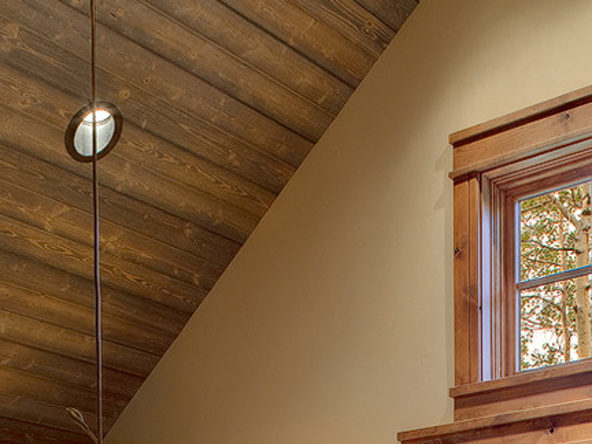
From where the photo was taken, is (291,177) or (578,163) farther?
(291,177)

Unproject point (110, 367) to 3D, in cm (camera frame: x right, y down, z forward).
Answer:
(-81, 64, 545)

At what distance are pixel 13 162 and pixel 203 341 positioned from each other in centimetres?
132

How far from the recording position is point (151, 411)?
555cm

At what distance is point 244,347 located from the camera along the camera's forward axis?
5.21 metres

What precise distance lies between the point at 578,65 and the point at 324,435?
1.71 m

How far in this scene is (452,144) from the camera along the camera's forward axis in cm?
458

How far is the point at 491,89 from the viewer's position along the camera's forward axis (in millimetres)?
4528

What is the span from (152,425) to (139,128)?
1549 millimetres

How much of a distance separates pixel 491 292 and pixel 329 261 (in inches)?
31.2

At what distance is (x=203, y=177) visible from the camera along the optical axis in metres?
4.96

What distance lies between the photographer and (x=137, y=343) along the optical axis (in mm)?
5411

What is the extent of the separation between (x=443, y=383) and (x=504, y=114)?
0.99 metres

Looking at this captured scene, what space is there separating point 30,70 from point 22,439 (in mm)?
1888

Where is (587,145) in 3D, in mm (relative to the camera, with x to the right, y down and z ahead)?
(988, -258, 4218)

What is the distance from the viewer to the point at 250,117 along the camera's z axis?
16.0ft

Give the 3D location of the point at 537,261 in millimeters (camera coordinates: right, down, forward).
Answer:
(857, 139, 4400)

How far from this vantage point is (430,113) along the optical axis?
4.72 meters

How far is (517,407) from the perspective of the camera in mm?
4214
